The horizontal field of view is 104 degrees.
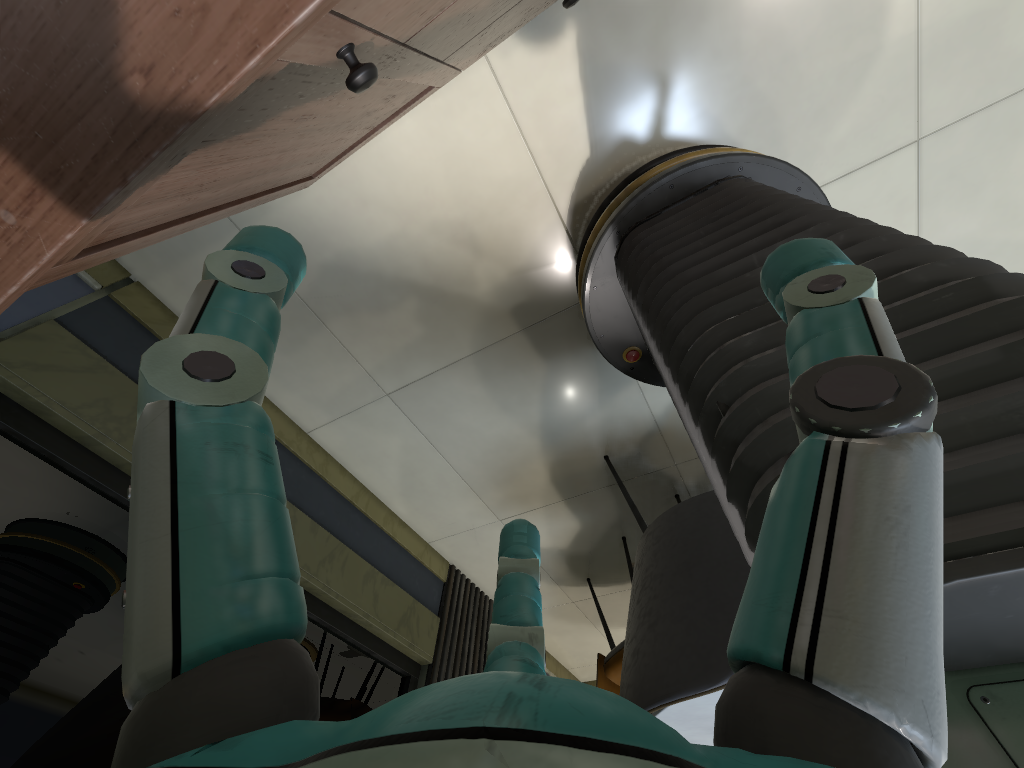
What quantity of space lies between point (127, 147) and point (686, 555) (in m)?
1.095

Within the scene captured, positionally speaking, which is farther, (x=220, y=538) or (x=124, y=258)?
(x=124, y=258)

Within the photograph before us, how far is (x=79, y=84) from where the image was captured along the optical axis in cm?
27.9

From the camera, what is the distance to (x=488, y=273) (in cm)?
116.5

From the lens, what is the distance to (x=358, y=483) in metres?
1.700

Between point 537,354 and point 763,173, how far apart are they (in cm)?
74.2

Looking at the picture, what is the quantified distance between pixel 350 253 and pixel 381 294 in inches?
5.51

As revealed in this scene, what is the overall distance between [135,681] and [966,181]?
1574 millimetres

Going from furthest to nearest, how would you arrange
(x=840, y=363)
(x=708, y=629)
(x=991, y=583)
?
1. (x=708, y=629)
2. (x=991, y=583)
3. (x=840, y=363)

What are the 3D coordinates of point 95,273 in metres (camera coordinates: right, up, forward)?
(-1.176, 0.312, 1.131)

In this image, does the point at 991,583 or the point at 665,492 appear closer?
the point at 991,583

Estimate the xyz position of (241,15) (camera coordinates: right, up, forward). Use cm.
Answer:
(-17.2, 23.4, 25.4)

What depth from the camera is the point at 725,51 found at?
0.861 m

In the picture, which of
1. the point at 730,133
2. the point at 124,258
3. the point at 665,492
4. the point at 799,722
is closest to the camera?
the point at 799,722

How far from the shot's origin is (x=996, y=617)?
21.8 cm

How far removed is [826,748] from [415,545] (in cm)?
201.9

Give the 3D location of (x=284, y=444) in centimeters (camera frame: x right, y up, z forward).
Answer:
(-83.2, -22.1, 146.4)

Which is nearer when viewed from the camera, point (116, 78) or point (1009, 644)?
point (1009, 644)

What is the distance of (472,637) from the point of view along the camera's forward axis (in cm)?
195.0

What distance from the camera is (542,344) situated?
1.291 meters

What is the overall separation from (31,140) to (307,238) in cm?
88.9

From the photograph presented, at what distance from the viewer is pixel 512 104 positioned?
3.057ft

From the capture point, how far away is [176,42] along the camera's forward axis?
263 mm
